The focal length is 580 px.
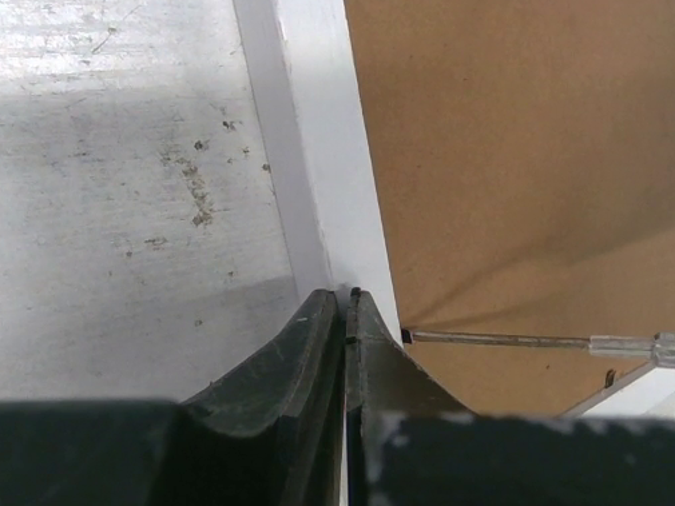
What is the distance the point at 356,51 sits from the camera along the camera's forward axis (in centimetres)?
15.5

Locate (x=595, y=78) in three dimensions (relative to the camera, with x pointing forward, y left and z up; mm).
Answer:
(202, -93, 63)

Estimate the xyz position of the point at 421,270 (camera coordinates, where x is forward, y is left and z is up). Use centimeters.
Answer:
(17.9, -2.6, -0.5)

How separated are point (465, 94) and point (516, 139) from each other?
2.7cm

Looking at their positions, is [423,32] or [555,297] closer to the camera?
[423,32]

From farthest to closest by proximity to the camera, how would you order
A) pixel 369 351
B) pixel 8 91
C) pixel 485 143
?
1. pixel 485 143
2. pixel 8 91
3. pixel 369 351

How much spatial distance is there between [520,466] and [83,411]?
25 millimetres

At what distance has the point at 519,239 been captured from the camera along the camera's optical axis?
197 mm

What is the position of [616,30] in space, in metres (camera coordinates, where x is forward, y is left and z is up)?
(0.203, -0.102, 0.082)

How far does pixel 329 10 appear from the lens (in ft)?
0.458

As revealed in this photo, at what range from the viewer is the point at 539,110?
0.192 m

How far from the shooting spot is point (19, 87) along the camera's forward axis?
130mm

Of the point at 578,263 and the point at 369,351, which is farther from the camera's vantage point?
the point at 578,263

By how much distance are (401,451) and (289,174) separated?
0.126 metres

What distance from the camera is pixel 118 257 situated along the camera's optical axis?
14.7cm

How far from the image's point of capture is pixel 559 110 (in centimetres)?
19.6

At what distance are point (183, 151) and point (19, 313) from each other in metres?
0.054

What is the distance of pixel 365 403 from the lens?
0.078m

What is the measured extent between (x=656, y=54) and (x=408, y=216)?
0.131 metres

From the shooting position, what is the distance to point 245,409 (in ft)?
0.245

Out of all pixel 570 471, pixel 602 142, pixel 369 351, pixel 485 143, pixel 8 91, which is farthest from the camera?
pixel 602 142

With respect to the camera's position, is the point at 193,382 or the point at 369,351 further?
the point at 193,382

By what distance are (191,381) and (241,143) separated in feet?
0.218
